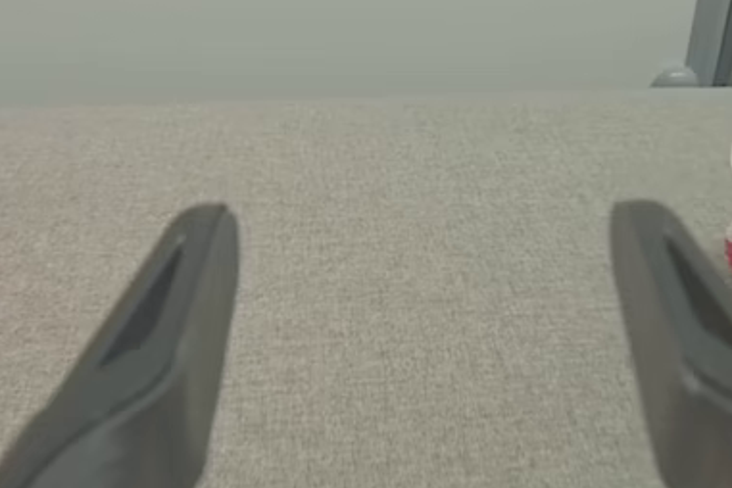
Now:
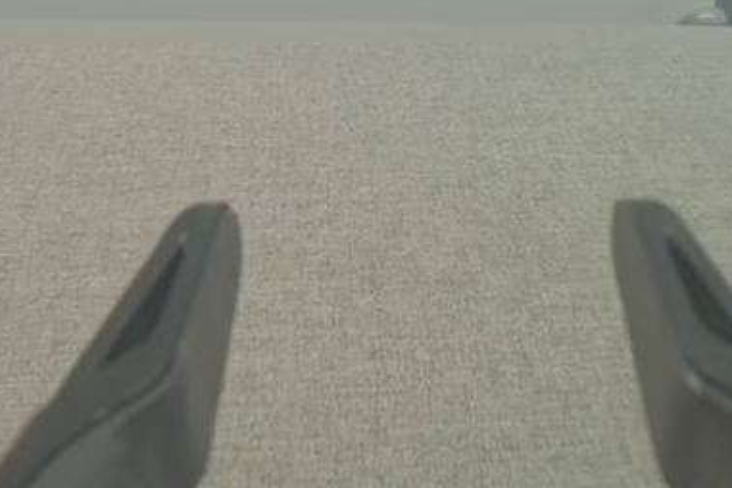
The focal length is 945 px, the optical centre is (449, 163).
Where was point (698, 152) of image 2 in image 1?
[641, 195]
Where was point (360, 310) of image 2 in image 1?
[371, 324]
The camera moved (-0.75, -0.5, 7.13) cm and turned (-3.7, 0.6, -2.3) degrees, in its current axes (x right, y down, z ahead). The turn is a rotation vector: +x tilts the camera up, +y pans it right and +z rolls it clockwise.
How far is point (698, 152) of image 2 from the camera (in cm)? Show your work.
In image 1: (641, 195)
Lens distortion: small
With the camera's turn undone = (641, 195) rotated by (3.7, -0.6, 2.3) degrees = (630, 141)
Parallax in x = 630 - 698 = -68 px
Pixels from centre = 630 - 449 = 181 px
Depth = (focal length * move right - pixels from centre * move ahead) / parallax = (945 * (-0.75) - 181 * 7.13) / (-68) = (-708.75 - 1290.53) / (-68) = -1999.28 / (-68) = 29.4 cm
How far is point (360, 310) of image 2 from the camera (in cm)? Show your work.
In image 1: (371, 324)
Lens distortion: small
With the camera's turn undone = (371, 324) rotated by (3.7, -0.6, 2.3) degrees = (357, 259)
Parallax in y = 259 - 310 = -51 px
Pixels from centre = 259 - 163 = 96 px
Depth = (focal length * move down - pixels from centre * move ahead) / parallax = (945 * (-0.5) - 96 * 7.13) / (-51) = (-472.5 - 684.48) / (-51) = -1156.98 / (-51) = 22.7 cm
